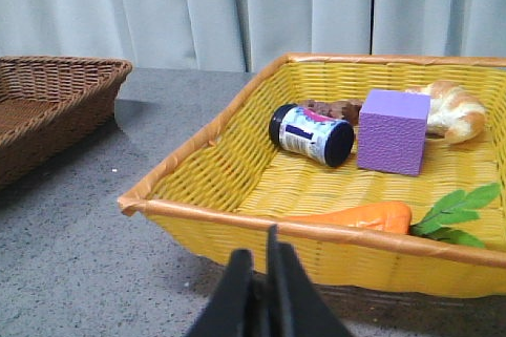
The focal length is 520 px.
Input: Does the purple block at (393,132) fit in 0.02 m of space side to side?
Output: no
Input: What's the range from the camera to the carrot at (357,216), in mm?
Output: 366
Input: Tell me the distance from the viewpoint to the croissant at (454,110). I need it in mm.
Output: 524
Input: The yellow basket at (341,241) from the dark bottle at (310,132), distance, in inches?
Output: 8.4
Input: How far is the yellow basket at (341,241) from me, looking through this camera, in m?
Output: 0.298
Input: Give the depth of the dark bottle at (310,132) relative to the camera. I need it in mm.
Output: 500
